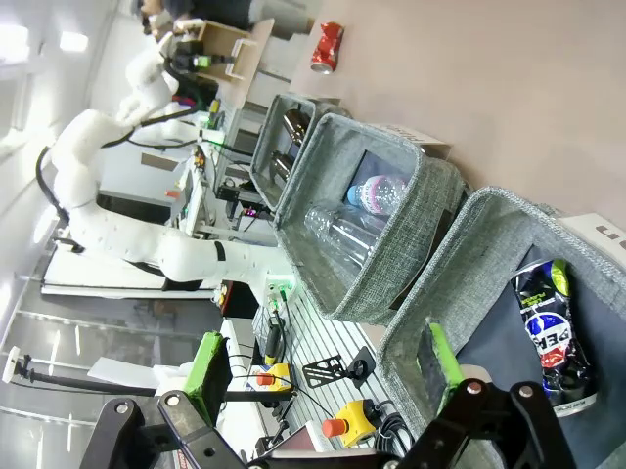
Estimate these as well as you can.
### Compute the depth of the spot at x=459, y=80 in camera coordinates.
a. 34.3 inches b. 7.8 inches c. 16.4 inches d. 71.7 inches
c. 16.4 inches

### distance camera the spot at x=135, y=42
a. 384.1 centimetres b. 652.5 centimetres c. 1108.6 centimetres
a. 384.1 centimetres

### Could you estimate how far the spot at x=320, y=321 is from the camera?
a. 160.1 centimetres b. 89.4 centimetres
b. 89.4 centimetres

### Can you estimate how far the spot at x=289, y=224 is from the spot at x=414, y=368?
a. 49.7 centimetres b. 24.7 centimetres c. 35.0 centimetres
c. 35.0 centimetres

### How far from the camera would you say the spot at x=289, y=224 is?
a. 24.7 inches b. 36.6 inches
a. 24.7 inches

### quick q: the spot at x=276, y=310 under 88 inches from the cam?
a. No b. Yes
b. Yes

